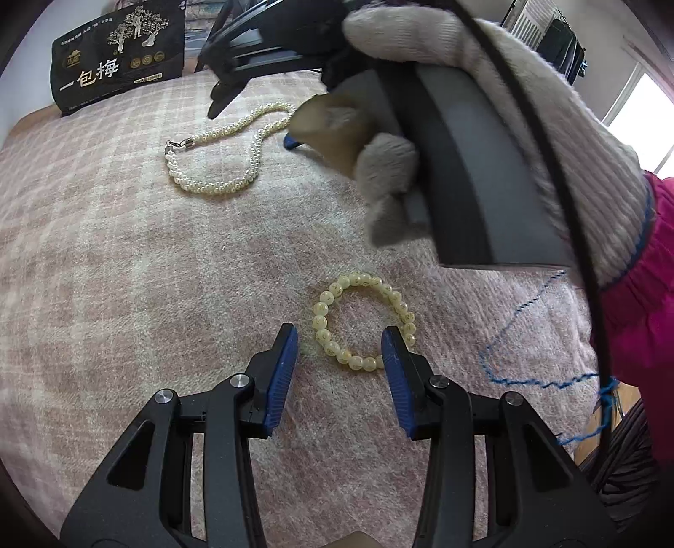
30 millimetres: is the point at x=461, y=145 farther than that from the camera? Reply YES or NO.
YES

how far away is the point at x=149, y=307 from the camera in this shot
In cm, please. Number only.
11.3

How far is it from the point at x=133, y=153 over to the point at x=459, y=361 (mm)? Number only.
309

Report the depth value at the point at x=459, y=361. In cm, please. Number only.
14.6

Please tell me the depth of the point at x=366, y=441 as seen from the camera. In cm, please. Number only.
11.0

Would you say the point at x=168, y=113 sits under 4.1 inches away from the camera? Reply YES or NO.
NO

